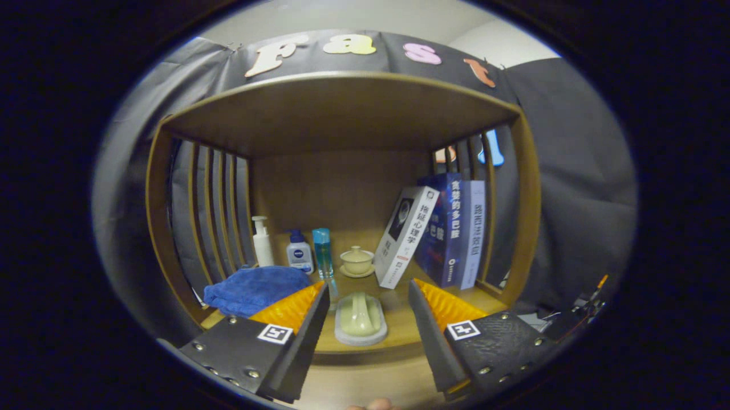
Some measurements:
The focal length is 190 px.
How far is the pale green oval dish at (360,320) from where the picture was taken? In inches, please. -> about 8.2 in
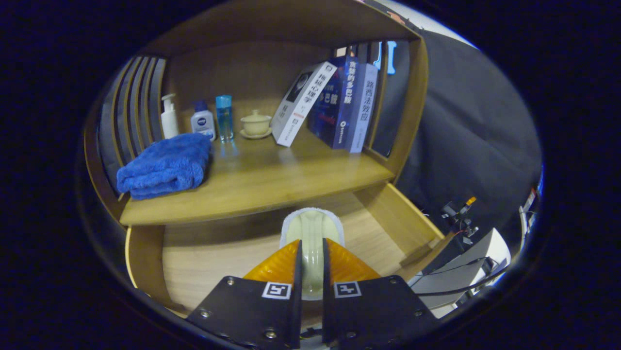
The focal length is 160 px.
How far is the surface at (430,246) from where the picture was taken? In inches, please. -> about 7.6 in
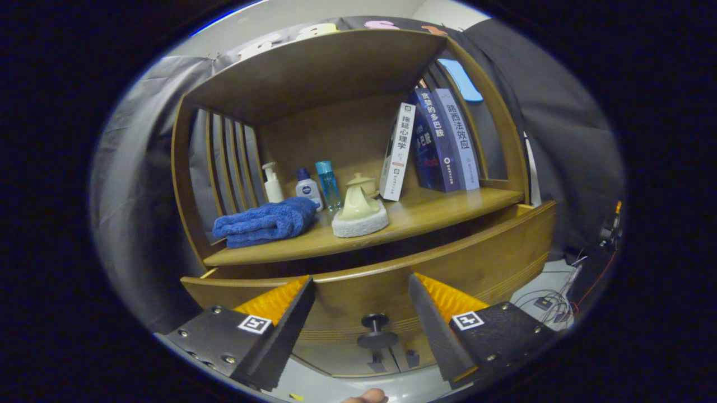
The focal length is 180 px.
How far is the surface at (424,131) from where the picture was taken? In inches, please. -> about 13.5 in
